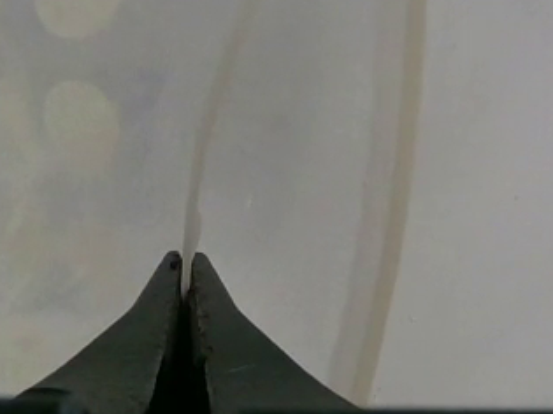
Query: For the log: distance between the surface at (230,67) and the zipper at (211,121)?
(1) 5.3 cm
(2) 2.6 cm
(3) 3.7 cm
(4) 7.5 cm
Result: (2) 2.6 cm
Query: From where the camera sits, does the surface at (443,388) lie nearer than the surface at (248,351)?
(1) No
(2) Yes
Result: (1) No
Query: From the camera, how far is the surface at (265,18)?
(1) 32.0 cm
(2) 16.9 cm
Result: (1) 32.0 cm
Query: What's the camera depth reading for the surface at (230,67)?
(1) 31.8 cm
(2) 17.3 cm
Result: (1) 31.8 cm
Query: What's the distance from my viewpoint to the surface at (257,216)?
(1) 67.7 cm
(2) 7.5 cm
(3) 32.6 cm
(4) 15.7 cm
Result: (3) 32.6 cm
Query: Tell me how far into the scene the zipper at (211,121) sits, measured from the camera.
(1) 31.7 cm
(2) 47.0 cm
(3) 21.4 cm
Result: (1) 31.7 cm
